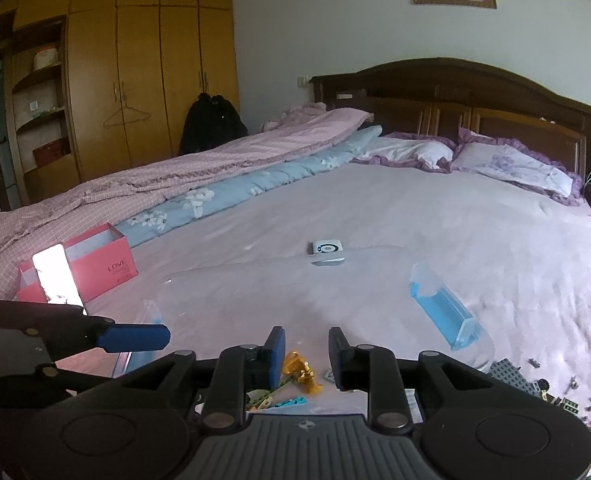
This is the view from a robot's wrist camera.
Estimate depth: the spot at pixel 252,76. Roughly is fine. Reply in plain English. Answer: 250 cm from the camera.
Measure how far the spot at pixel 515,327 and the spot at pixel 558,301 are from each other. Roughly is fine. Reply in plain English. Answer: ~16 cm
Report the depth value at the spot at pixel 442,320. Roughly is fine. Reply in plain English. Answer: Depth: 25 cm.
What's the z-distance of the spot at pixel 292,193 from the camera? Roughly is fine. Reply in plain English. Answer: Depth: 106 cm.
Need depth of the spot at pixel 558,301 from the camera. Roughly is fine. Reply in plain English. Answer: Close to 40 cm.
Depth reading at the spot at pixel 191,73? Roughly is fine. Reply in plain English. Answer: It's roughly 222 cm from the lens.
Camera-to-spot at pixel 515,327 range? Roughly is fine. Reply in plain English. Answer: That's 36 cm.
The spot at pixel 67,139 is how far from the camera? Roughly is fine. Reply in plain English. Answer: 171 cm from the camera.
